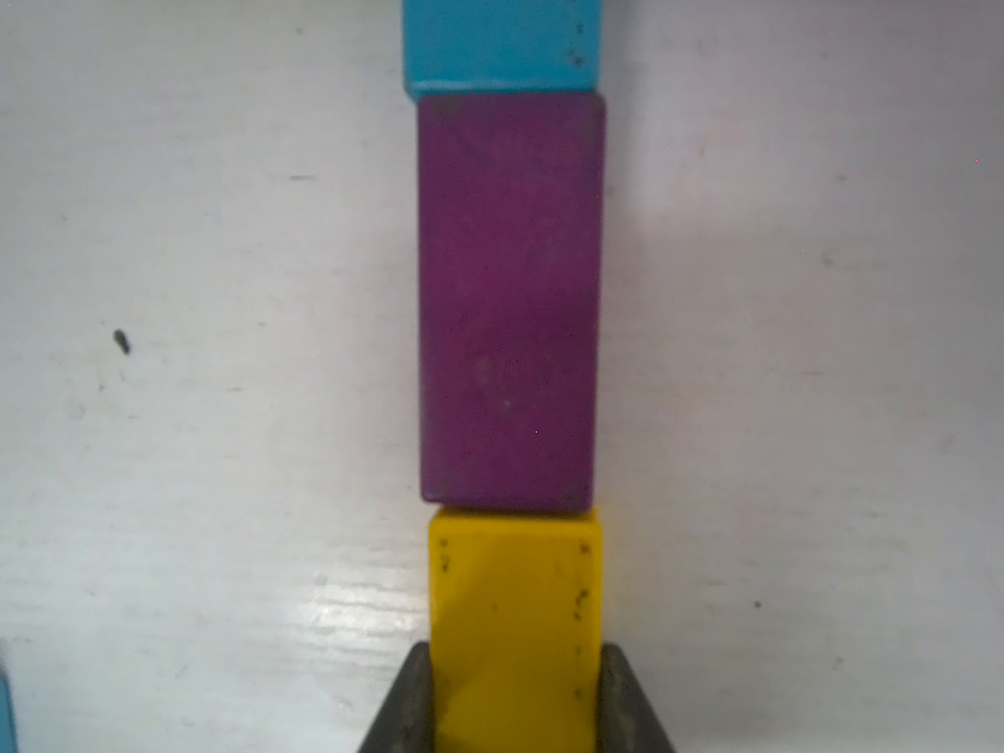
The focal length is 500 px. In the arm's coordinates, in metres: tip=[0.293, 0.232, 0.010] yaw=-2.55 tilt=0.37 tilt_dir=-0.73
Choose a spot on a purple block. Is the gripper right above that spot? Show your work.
Purple block: pixel (509, 298)
Going straight down, the gripper lands at: (513, 671)
Gap right in the picture ≈ 0.000 m
Gap up in the picture ≈ 0.065 m
Picture right, in the arm's axes = (cos(yaw), sin(yaw)) = (cos(-2.55), sin(-2.55)) = (-0.830, -0.558)
Picture up, in the arm's axes = (-sin(yaw), cos(yaw)) = (0.558, -0.830)
Move = gap right * picture right + gap up * picture up = 0.000 * (-0.830, -0.558) + 0.065 * (0.558, -0.830) = (0.036, -0.054) m
New position = tip + move = (0.293, 0.232) + (0.036, -0.054) = (0.329, 0.178) m
Distance to move = sqrt(0.036^2 + (-0.054)^2) = 0.065 m
Lined up (within 0.02 m)? 0.065 >= 0.02, so no
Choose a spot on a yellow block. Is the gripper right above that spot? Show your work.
Yellow block: pixel (516, 599)
Going straight down, the gripper lands at: (513, 671)
Gap right in the picture ≈ 0.001 m
Gap up in the picture ≈ 0.020 m
Picture right, in the arm's axes = (cos(yaw), sin(yaw)) = (cos(-2.55), sin(-2.55)) = (-0.830, -0.558)
Picture up, in the arm's axes = (-sin(yaw), cos(yaw)) = (0.558, -0.830)
Move = gap right * picture right + gap up * picture up = 0.001 * (-0.830, -0.558) + 0.020 * (0.558, -0.830) = (0.010, -0.017) m
New position = tip + move = (0.293, 0.232) + (0.010, -0.017) = (0.303, 0.215) m
Distance to move = sqrt(0.010^2 + (-0.017)^2) = 0.01972 m
Lined up (within 0.02 m)? 0.01972 < 0.02, so yes
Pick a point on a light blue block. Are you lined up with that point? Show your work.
Light blue block: pixel (501, 15)
Going straight down, the gripper lands at: (513, 671)
Gap right in the picture ≈ -0.001 m
Gap up in the picture ≈ 0.102 m
Picture right, in the arm's axes = (cos(yaw), sin(yaw)) = (cos(-2.55), sin(-2.55)) = (-0.830, -0.558)
Picture up, in the arm's axes = (-sin(yaw), cos(yaw)) = (0.558, -0.830)
Move = gap right * picture right + gap up * picture up = -0.001 * (-0.830, -0.558) + 0.102 * (0.558, -0.830) = (0.058, -0.084) m
New position = tip + move = (0.293, 0.232) + (0.058, -0.084) = (0.351, 0.148) m
Distance to move = sqrt(0.058^2 + (-0.084)^2) = 0.102 m
Lined up (within 0.02 m)? 0.102 >= 0.02, so no
